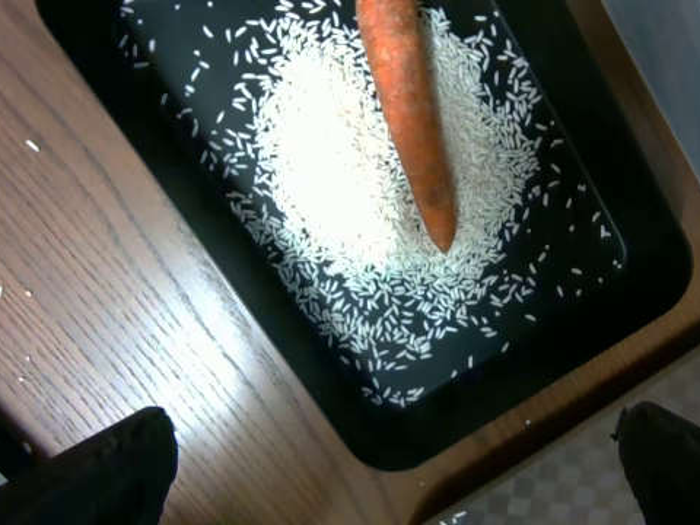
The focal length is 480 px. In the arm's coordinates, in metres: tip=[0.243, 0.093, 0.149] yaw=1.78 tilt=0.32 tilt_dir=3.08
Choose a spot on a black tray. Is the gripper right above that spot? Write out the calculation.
Black tray: at (395, 436)
Going straight down, the gripper lands at: (365, 284)
Gap right in the image: about 0.017 m
Gap up in the image: about -0.080 m
Image right, in the arm's axes = (cos(yaw), sin(yaw)) = (cos(1.78), sin(1.78)) = (-0.208, 0.978)
Image up, in the arm's axes = (-sin(yaw), cos(yaw)) = (-0.978, -0.208)
Move = gap right * image right + gap up * image up = 0.017 * (-0.208, 0.978) + (-0.080) * (-0.978, -0.208) = (0.075, 0.033) m
Goal = tip + move = (0.243, 0.093) + (0.075, 0.033) = (0.318, 0.126) m
Distance to move = sqrt(0.075^2 + 0.033^2) = 0.082 m
Lined up (within 0.02 m)? 0.082 >= 0.02, so no
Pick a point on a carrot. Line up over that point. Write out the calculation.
Carrot: at (398, 48)
Going straight down, the gripper lands at: (365, 284)
Gap right in the image: about 0.013 m
Gap up in the image: about 0.111 m
Image right, in the arm's axes = (cos(yaw), sin(yaw)) = (cos(1.78), sin(1.78)) = (-0.208, 0.978)
Image up, in the arm's axes = (-sin(yaw), cos(yaw)) = (-0.978, -0.208)
Move = gap right * image right + gap up * image up = 0.013 * (-0.208, 0.978) + 0.111 * (-0.978, -0.208) = (-0.111, -0.010) m
Goal = tip + move = (0.243, 0.093) + (-0.111, -0.010) = (0.132, 0.083) m
Distance to move = sqrt((-0.111)^2 + (-0.010)^2) = 0.111 m
Lined up before moving (within 0.02 m)? 0.111 >= 0.02, so no
